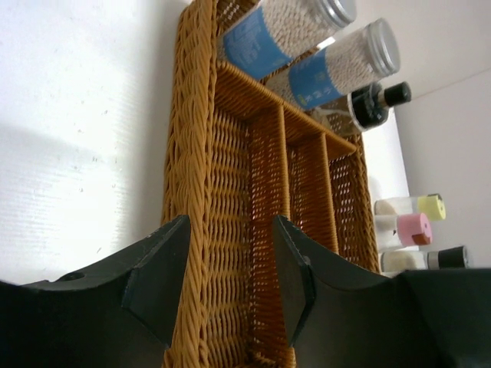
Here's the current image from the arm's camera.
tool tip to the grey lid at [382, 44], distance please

10.1 in

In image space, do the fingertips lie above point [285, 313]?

yes

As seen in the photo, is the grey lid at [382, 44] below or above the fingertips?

above

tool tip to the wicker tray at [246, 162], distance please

7.4 in

